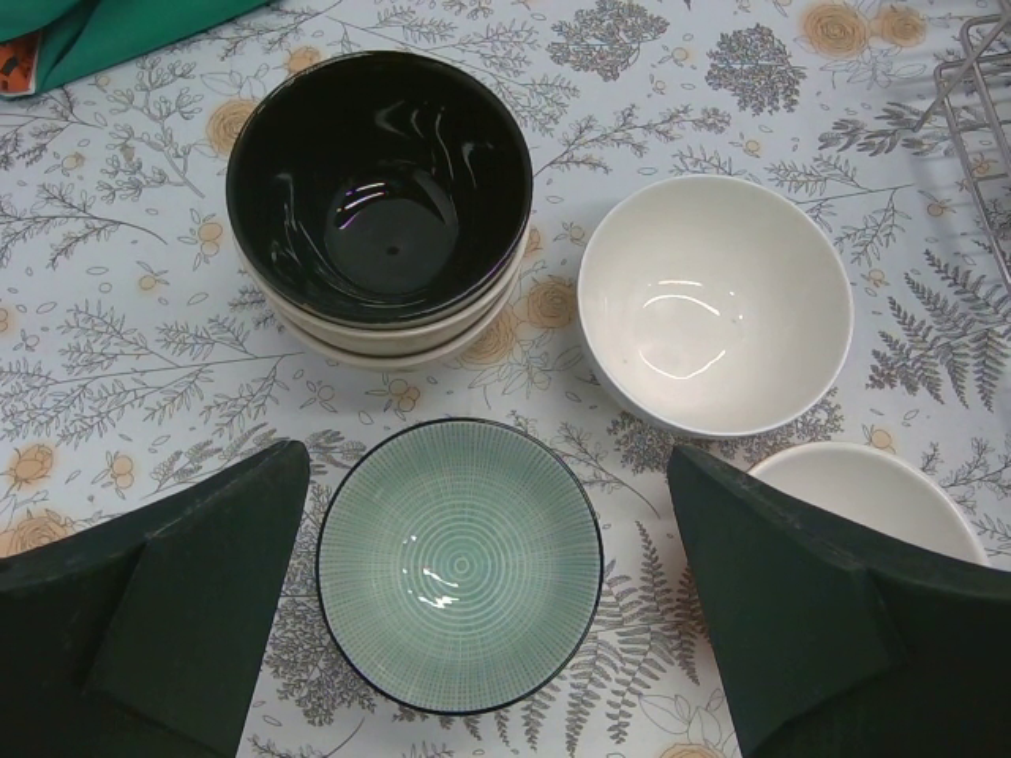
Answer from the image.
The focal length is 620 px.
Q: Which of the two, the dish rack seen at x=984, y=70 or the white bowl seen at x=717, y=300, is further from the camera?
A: the dish rack
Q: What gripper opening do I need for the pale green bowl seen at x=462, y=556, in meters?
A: 0.110 m
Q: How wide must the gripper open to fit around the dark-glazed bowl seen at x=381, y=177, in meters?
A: 0.111 m
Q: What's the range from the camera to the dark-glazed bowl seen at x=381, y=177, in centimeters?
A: 26.7 cm
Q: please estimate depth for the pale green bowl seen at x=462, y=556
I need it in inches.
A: 11.4 in
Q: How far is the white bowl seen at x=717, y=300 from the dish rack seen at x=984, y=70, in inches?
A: 9.5 in
